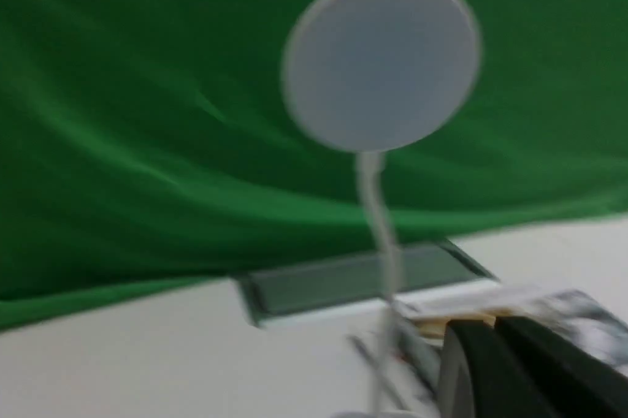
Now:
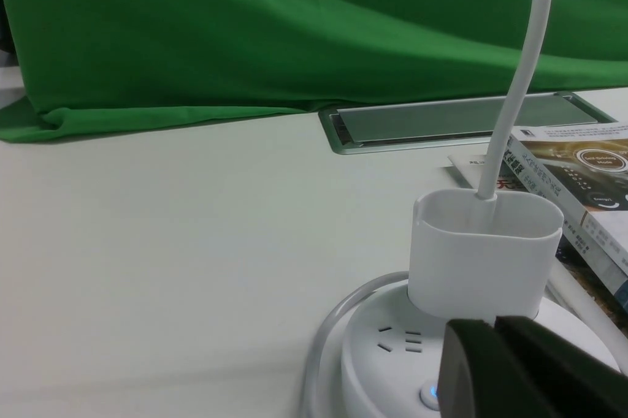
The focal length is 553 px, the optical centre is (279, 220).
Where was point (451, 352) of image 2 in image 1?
on the gripper
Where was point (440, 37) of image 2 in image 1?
[335, 210]
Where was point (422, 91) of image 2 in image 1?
[326, 253]
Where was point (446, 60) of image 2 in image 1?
[342, 229]
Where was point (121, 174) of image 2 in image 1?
[50, 370]
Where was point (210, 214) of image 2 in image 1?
[139, 412]
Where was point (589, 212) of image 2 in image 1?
hidden
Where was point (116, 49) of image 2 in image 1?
[42, 245]
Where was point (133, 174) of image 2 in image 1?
[62, 369]
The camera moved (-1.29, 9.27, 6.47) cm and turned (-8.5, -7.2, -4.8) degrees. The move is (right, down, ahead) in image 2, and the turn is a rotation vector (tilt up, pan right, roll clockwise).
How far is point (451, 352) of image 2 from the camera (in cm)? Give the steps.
Match in image 1: it moves with the camera, so can't triangulate
Estimated depth ≈ 11.1 cm
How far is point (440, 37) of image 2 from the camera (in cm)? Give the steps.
Match in image 1: (335, 210)
Lens distortion: small
Without the rotation = (335, 210) rotated by (8.5, 7.2, 4.8) degrees = (412, 134)
Parallax in y = 134 − 37 = 97 px
Pixels from centre = 134 − 220 = -86 px
Depth = (focal length × move down − pixels from centre × move ahead) ÷ parallax = (553 × 9.27 − (-86) × 6.47) ÷ 97 = (5126.31 − (-556.42)) ÷ 97 = 5682.73 ÷ 97 = 58.6 cm
